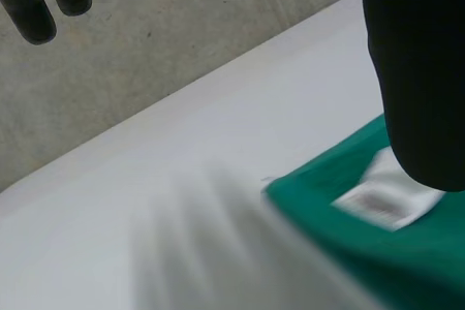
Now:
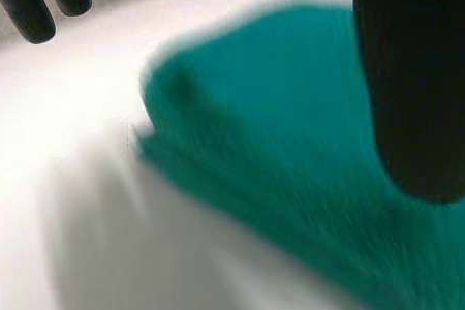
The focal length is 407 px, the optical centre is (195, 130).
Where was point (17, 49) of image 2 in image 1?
[228, 75]
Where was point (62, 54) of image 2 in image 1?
[280, 69]
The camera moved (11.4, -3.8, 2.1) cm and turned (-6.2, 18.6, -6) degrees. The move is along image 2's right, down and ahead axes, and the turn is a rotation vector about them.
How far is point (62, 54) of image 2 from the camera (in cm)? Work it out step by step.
Match in image 1: (280, 69)
Lens distortion: small
With the camera's turn undone = (280, 69) rotated by (6.2, -18.6, 6) degrees = (155, 27)
Disparity in x = 155 - 62 = 93 px
Pixels from centre = 155 - 195 = -40 px
Depth = (focal length × move right - pixels from centre × move ahead) / disparity = (407 × 11.4 - (-40) × 2.1) / 93 = (4639.8 - (-84)) / 93 = 4723.8 / 93 = 50.8 cm
